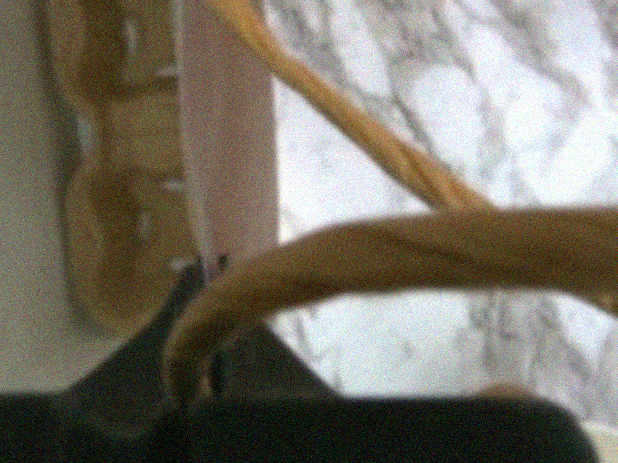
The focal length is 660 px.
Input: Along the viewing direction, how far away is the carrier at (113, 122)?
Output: 0.317 m.
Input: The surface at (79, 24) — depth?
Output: 0.296 m.
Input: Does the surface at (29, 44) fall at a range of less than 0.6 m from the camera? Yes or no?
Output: Yes.
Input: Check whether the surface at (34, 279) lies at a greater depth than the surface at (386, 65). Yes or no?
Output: No.
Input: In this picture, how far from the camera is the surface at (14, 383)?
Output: 0.260 m.
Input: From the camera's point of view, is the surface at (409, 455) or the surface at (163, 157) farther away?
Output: The surface at (163, 157).
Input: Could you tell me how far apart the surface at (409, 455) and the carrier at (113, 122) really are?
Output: 0.308 m.
